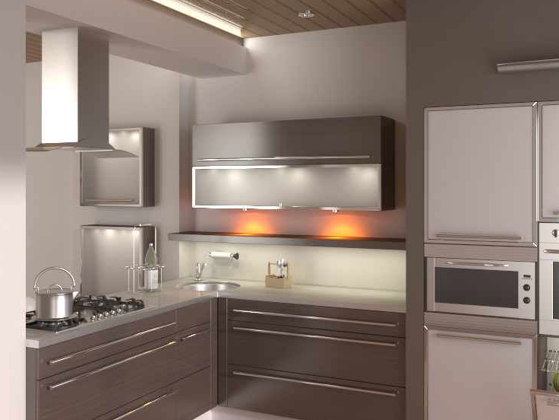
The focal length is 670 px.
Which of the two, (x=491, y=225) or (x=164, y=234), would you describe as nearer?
(x=491, y=225)

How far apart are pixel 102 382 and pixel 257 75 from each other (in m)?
2.49

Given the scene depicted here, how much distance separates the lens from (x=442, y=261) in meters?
3.80

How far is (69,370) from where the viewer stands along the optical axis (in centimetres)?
322

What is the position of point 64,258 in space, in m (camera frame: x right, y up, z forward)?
(-1.85, -0.41, 5.77)

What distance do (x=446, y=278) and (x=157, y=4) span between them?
232 centimetres

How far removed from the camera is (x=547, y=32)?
353 centimetres

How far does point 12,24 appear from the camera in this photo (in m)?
2.95

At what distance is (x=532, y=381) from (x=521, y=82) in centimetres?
158

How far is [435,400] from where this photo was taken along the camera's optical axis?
385cm

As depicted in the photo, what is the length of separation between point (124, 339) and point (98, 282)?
1.79 meters

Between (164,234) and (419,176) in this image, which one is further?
(164,234)

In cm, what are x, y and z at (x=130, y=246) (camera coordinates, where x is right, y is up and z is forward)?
(-113, -28, 508)

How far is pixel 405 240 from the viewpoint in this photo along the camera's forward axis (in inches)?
170

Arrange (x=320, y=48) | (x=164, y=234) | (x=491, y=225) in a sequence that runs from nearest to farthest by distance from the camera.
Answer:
1. (x=491, y=225)
2. (x=320, y=48)
3. (x=164, y=234)

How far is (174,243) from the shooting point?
510 cm

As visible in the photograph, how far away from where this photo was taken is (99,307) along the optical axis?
12.4ft

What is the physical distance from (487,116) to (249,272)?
83.8 inches

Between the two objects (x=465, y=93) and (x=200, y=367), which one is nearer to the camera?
(x=465, y=93)

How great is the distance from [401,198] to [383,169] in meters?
0.34

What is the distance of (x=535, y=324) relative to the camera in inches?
142

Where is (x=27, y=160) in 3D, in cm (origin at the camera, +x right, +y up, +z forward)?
(-224, 44, 592)

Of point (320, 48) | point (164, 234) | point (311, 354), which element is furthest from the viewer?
point (164, 234)
